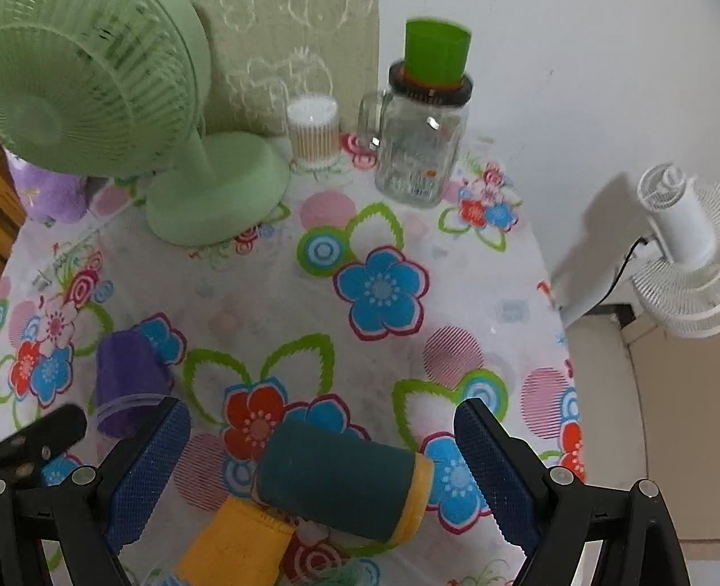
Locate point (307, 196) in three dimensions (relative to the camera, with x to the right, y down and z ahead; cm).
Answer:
(-5.5, -10.4, 36.3)

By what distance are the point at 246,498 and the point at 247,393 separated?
0.09 metres

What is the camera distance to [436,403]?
268mm

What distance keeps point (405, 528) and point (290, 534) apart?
0.08 m

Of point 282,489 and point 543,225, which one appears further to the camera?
point 543,225

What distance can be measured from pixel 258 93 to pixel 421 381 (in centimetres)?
36.5

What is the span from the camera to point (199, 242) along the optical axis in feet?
1.08

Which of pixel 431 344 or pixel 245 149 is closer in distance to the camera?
pixel 431 344

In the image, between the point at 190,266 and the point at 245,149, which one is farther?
the point at 245,149

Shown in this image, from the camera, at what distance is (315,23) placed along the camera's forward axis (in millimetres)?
290

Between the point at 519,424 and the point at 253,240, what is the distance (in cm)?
30.1

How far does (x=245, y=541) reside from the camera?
168mm

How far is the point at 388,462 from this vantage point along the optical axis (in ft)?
0.66

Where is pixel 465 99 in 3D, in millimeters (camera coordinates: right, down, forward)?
(90, -159, 249)

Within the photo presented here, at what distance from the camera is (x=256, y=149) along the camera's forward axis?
0.37m

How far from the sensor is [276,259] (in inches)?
12.82

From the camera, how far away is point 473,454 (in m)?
0.10

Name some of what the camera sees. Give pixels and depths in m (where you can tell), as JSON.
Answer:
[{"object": "green desk fan", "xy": [96, 86], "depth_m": 0.123}, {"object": "green tumbler", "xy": [434, 49], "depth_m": 0.215}, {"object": "cotton-swab tub", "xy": [314, 130], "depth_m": 0.331}, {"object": "dark teal cup", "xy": [336, 479], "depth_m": 0.192}, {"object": "glass mug jar", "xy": [420, 143]}, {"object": "white fan", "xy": [693, 263]}]
